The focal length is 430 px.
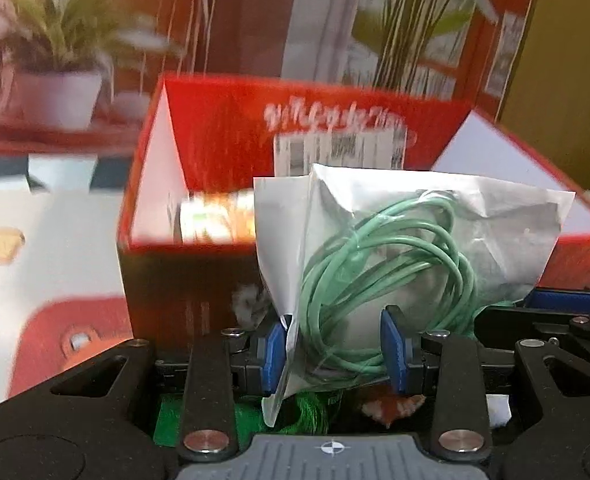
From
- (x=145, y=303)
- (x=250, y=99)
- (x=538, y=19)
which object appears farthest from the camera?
(x=538, y=19)

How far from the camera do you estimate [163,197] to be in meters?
0.26

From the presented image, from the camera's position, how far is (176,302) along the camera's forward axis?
7.15 inches

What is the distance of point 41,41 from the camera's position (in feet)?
1.57

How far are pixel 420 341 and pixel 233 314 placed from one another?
4.05 inches

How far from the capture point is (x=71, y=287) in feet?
1.00

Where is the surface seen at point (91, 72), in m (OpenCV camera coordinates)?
(-0.288, -0.226, 0.525)

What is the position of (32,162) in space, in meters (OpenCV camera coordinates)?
(-0.317, -0.086, 0.447)

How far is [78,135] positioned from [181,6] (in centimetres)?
23.9

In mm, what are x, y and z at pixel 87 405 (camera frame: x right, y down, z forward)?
(-37, 29, 67)

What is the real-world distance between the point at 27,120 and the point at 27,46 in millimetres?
114

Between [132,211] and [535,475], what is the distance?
0.17 meters

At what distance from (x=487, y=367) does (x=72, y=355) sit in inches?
10.26

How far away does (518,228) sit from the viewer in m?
0.17

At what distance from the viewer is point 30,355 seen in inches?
9.74

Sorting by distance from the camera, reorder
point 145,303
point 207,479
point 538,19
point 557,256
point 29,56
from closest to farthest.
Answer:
1. point 207,479
2. point 145,303
3. point 557,256
4. point 29,56
5. point 538,19

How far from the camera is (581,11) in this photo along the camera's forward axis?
53.9 cm

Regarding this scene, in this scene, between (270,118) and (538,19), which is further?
(538,19)

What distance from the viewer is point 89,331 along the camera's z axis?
0.28m

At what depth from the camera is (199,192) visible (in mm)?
399

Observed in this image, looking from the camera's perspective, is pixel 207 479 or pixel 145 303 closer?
pixel 207 479

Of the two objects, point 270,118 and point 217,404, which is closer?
point 217,404

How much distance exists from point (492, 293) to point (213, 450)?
0.489 feet
